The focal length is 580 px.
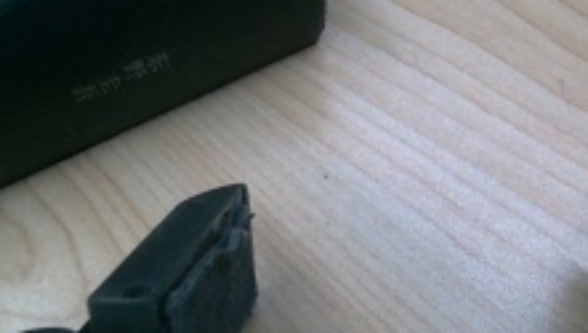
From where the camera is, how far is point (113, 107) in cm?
12.0

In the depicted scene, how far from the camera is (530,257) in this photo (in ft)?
0.343

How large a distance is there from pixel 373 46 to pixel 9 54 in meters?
0.073

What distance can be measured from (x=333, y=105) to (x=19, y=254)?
0.221ft

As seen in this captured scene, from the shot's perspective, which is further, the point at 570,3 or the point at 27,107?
the point at 570,3

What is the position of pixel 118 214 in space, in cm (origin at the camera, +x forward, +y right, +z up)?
(12.0, -3.3, -0.9)

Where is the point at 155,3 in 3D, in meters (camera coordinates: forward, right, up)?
(0.108, -0.024, 0.029)

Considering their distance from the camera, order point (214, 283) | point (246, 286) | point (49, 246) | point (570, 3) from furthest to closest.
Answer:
point (570, 3), point (49, 246), point (246, 286), point (214, 283)

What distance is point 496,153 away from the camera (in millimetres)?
118

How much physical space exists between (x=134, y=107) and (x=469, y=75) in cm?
7.2

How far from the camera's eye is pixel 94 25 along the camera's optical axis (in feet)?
0.348

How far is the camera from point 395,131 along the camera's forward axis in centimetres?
12.3

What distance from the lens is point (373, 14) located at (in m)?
0.142

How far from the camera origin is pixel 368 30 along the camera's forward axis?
139 mm

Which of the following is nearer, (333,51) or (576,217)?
(576,217)

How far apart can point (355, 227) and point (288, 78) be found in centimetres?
4.0

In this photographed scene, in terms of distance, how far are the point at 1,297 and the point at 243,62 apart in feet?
0.208

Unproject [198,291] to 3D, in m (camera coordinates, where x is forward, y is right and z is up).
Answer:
(0.069, -0.011, -0.014)

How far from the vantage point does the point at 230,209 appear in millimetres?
86

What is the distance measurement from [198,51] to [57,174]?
0.125 feet

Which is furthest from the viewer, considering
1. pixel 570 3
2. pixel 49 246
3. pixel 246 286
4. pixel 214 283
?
pixel 570 3

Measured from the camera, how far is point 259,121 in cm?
12.8

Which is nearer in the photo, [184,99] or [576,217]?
[576,217]
